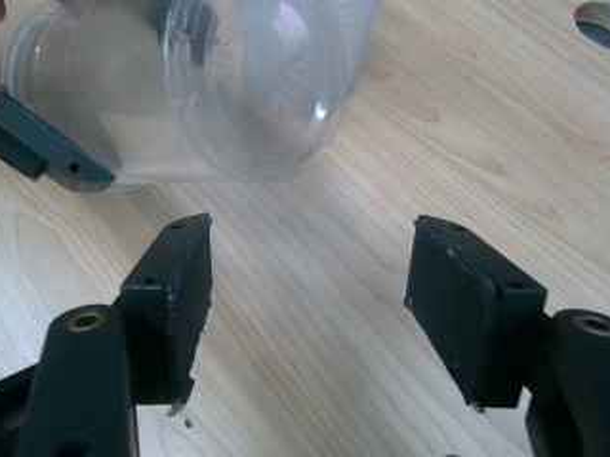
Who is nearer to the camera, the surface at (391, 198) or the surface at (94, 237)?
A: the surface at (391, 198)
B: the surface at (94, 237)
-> B
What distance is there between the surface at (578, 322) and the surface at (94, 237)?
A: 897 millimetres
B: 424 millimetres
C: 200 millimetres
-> C
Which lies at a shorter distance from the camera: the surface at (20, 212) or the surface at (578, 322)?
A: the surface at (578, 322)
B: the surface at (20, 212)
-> A
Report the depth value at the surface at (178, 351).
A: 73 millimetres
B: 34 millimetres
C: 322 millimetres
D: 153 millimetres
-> A
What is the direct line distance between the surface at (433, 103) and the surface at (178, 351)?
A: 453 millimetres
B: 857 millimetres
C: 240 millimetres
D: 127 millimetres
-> C
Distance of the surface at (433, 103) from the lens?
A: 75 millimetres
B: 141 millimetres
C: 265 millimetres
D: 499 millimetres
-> C
